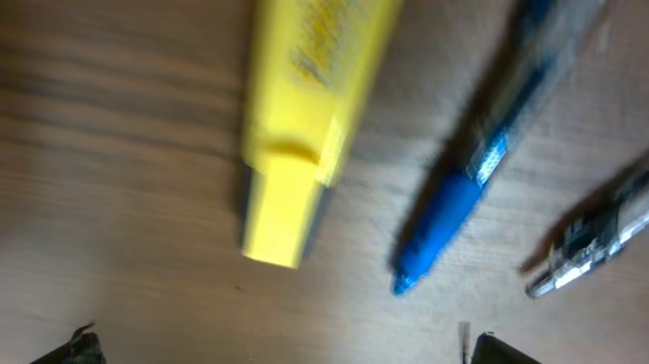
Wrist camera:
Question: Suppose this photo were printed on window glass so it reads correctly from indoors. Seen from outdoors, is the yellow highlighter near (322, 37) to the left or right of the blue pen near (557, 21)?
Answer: right

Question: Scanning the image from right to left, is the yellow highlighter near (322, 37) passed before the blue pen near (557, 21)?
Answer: no

